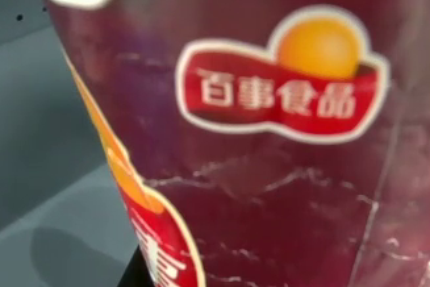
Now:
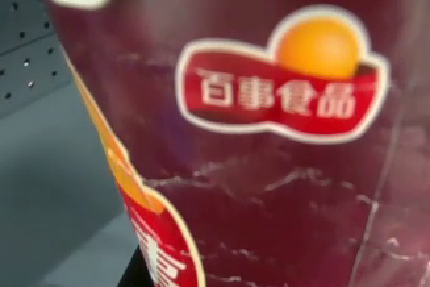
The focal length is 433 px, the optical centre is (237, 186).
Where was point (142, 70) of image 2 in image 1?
on the gripper
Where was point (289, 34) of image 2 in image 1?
moved
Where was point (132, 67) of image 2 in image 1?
on the gripper
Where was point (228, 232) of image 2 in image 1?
on the gripper
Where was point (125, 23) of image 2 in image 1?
on the gripper
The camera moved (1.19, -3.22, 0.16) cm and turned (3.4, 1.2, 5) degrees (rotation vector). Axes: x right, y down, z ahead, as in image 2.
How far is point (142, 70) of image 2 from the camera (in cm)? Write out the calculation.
Match in image 1: it moves with the camera, so can't triangulate
Depth by eye: about 3.9 cm
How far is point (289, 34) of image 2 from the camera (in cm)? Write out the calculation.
Match in image 1: it moved, so can't triangulate
Depth by eye: about 3.5 cm
